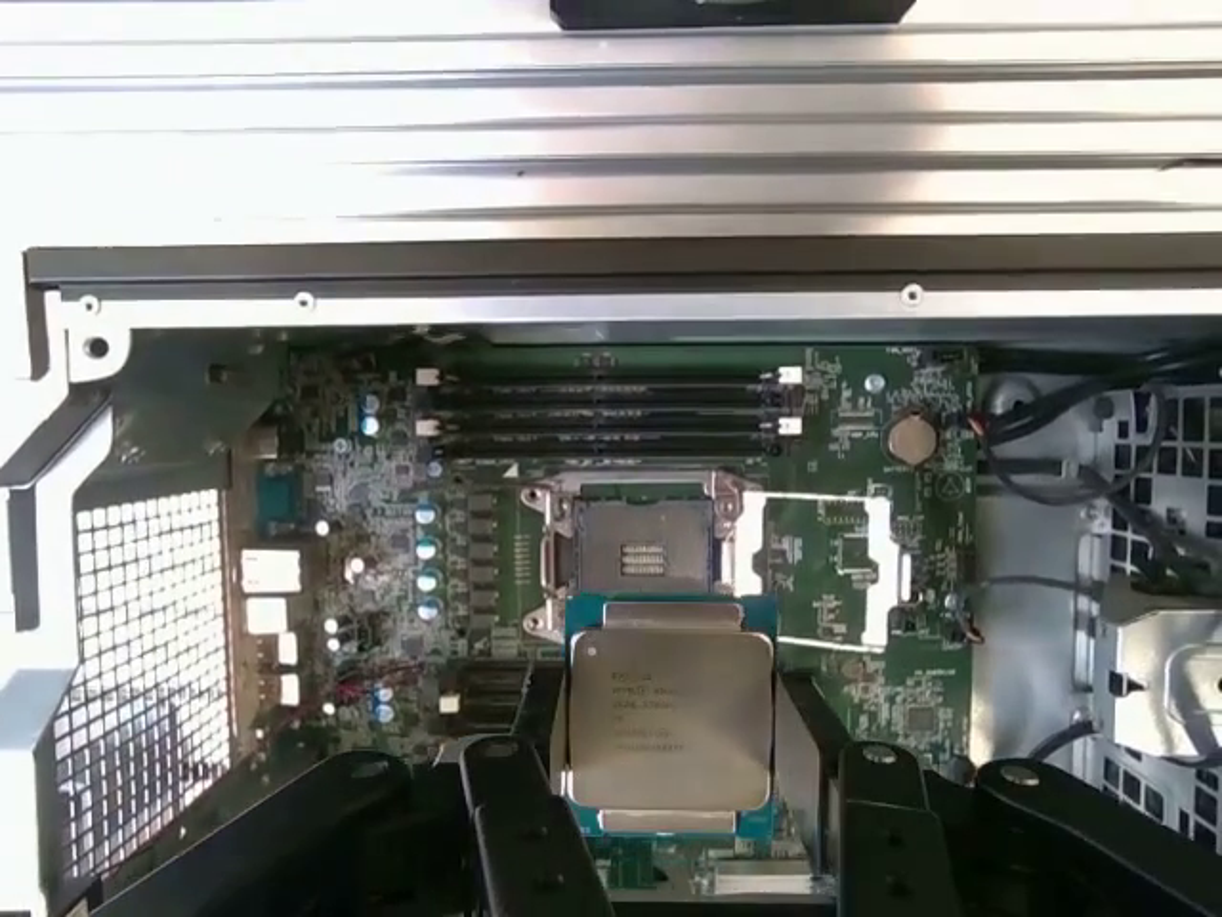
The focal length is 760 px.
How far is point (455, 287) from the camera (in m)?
0.17
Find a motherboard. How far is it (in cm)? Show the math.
Pixel: (461, 486)
Endpoints: (301, 548), (970, 556)
Apparent size = sqrt((970 - 301)^2 + (556 - 548)^2) = 669 px
Physical size ≈ 28.3 cm
Distance = focal length * physical size / apparent size = 760 * 28.3 / 669 = 32.1 cm
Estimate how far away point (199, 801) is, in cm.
27.2
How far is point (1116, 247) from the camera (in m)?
0.17
